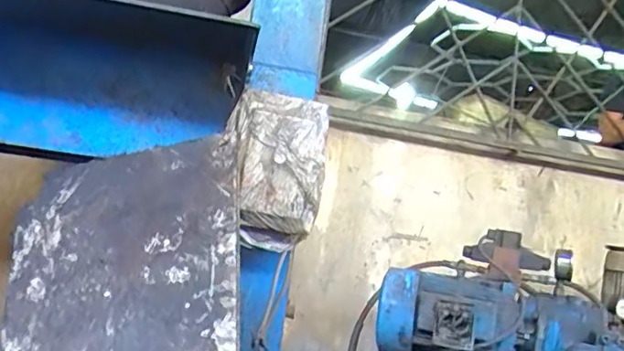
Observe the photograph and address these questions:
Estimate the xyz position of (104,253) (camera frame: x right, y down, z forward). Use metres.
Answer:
(-0.394, 0.149, 1.055)

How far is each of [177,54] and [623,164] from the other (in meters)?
1.77

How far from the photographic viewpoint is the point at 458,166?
1.89m

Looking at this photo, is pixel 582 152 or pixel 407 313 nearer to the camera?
pixel 407 313

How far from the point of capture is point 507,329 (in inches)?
42.30

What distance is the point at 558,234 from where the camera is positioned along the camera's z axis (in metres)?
2.09

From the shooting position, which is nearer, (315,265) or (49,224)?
(49,224)

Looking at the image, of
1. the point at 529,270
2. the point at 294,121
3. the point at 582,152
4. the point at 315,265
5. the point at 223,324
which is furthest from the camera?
the point at 582,152

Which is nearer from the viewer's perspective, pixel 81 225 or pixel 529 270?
pixel 81 225

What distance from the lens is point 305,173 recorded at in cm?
108.6

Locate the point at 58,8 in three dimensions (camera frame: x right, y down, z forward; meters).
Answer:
(-0.518, -0.340, 1.131)

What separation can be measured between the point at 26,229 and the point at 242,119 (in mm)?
488

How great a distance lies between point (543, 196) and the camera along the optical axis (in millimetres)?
2028

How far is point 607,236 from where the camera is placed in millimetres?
2125

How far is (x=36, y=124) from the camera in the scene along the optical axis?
1.10m

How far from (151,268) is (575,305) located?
0.84m

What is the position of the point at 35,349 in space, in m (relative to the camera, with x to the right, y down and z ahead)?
(-0.516, 0.325, 1.035)

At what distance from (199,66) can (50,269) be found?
492mm

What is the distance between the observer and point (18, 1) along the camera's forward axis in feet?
3.63

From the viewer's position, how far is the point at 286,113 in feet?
3.60

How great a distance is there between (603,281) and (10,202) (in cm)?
178.4

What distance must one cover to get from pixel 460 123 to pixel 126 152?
115.3 centimetres

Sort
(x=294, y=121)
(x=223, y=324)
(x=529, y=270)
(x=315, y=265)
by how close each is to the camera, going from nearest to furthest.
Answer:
1. (x=223, y=324)
2. (x=294, y=121)
3. (x=529, y=270)
4. (x=315, y=265)
